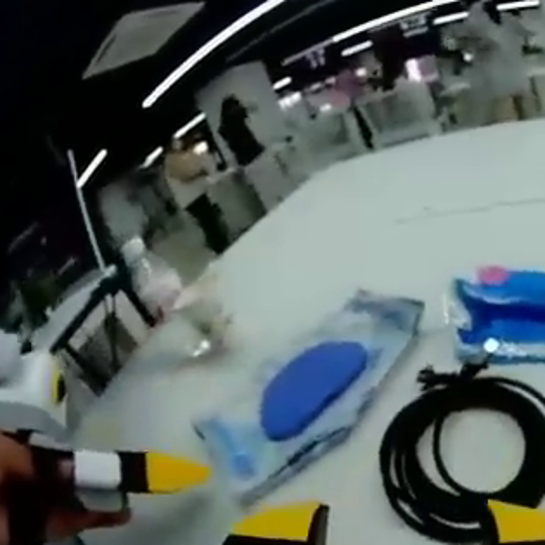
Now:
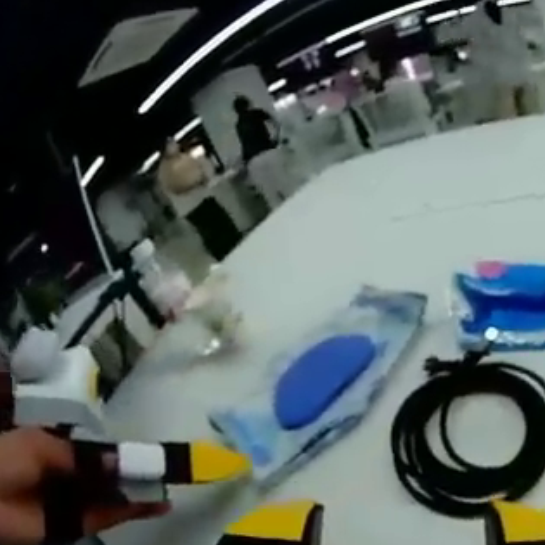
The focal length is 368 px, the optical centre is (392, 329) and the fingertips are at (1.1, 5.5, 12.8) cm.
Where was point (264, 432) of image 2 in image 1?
[249, 442]
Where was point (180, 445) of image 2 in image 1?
[137, 455]
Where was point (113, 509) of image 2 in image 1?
[74, 517]
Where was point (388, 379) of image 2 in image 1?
[380, 391]
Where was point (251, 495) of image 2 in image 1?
[232, 508]
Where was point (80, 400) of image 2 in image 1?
[40, 406]
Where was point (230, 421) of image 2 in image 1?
[214, 429]
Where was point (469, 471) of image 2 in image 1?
[463, 495]
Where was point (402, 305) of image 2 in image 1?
[397, 311]
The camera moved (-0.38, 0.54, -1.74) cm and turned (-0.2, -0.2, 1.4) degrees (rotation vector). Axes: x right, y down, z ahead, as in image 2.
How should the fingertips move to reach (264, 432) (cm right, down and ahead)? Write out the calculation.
In image 1: (249, 442)
Lens distortion: too large to triangulate
Depth by eye ~ 29.5 cm
Right of the camera ~ -11.0 cm
Down from the camera ~ 8.9 cm
Offset = (right, down, depth) - fingertips = (-11.0, 8.9, 29.5) - (1.1, 5.5, 12.8) = (-12.1, 3.4, 16.7) cm
Between the fingers? no
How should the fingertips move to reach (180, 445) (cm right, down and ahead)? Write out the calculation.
In image 1: (137, 455)
Lens distortion: too large to triangulate
Depth by eye ~ 21.2 cm
Right of the camera ~ -14.4 cm
Down from the camera ~ 7.9 cm
Offset = (right, down, depth) - fingertips = (-14.4, 7.9, 21.2) - (1.1, 5.5, 12.8) = (-15.5, 2.4, 8.4) cm
Between the fingers? no
